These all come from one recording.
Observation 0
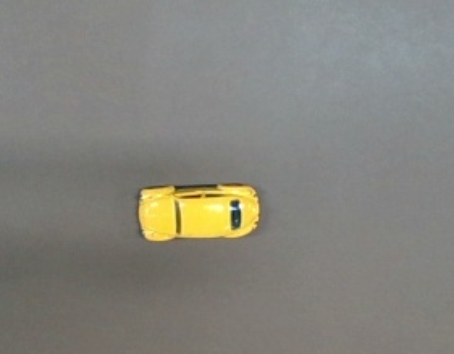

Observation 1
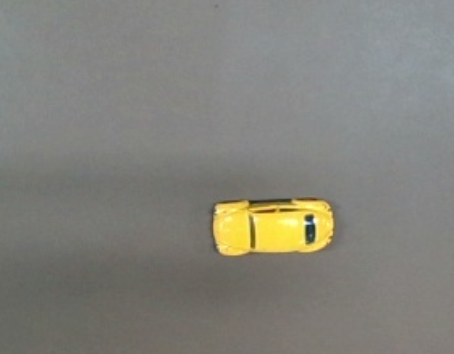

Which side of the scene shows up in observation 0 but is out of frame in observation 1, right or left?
right
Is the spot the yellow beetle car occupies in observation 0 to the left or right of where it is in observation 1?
left
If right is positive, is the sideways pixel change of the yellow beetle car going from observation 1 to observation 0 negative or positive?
negative
